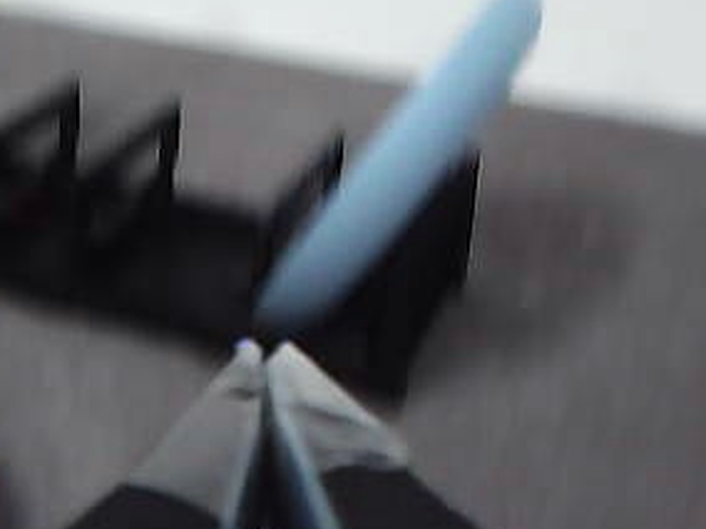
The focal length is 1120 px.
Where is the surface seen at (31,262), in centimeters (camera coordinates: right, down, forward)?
(-15.7, -0.1, 54.1)

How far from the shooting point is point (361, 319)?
0.494 metres

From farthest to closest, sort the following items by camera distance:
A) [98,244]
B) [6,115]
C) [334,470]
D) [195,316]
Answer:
1. [6,115]
2. [98,244]
3. [195,316]
4. [334,470]

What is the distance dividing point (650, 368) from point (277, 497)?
1.447 feet

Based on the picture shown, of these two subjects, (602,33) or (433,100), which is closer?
(433,100)

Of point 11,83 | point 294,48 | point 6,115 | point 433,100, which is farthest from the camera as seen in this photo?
point 294,48

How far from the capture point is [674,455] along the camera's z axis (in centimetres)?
48.0

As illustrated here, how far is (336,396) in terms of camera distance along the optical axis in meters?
0.119

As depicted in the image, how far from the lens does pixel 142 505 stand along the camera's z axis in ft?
0.309

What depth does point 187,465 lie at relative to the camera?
0.102 m

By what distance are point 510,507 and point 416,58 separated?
0.447 meters

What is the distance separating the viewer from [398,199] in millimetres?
423

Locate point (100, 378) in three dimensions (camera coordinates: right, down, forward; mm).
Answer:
(-112, 51, 497)

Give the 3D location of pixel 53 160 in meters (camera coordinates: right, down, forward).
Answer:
(-0.168, -0.058, 0.614)

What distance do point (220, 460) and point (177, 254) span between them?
47.6 cm

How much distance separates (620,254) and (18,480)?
340 millimetres

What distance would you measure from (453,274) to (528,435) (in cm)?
11.0

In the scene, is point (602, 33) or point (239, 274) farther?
point (602, 33)

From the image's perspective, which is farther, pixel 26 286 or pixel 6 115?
pixel 6 115

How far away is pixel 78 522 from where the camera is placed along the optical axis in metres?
0.092

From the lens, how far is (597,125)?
0.767 m

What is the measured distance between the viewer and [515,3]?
410 millimetres

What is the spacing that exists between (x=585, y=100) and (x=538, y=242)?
0.208m
